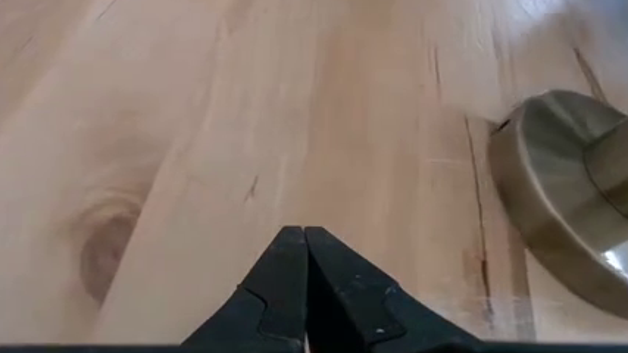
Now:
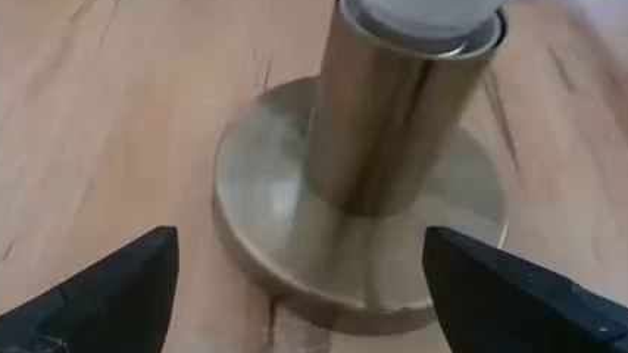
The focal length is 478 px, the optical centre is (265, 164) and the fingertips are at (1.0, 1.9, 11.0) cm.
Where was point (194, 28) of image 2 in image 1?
out of view
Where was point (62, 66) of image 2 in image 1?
[253, 2]
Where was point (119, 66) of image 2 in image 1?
[306, 16]
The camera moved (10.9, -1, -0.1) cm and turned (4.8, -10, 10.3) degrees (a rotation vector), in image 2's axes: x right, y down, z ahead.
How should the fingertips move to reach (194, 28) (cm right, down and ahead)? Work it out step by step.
Same point in image 1: out of view, so can't triangulate
Depth ≈ 23.2 cm
Right of the camera = (x - centre x) · depth / focal length = (194 - 265) · 23.2 / 478 = -3.4 cm
Down from the camera = (y - centre y) · depth / focal length = (28 - 164) · 23.2 / 478 = -6.6 cm
From the fingertips = (right, down, depth) - fingertips = (-3.4, -6.6, 23.2) - (1.0, 1.9, 11.0) = (-4.4, -8.5, 12.2) cm
Between the fingers? no
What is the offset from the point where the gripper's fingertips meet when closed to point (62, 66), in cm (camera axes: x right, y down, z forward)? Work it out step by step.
Same point in image 1: (253, 2)
Lens distortion: small
Without the rotation = (253, 2) rotated by (-4.8, 10, -10.3) degrees = (311, 42)
Disparity in x = 311 - 62 = 249 px
Pixels from centre = 311 - 265 = 46 px
Depth = (focal length · move right - pixels from centre · move ahead) / disparity = (478 · 10.9 - 46 · (-0.1)) / 249 = (5210.2 - (-4.6)) / 249 = 5214.8 / 249 = 20.9 cm
Right of the camera = (x - centre x) · depth / focal length = (62 - 265) · 20.9 / 478 = -8.9 cm
Down from the camera = (y - centre y) · depth / focal length = (66 - 164) · 20.9 / 478 = -4.3 cm
From the fingertips = (right, down, depth) - fingertips = (-8.9, -4.3, 20.9) - (1.0, 1.9, 11.0) = (-9.9, -6.2, 9.9) cm
Between the fingers? no
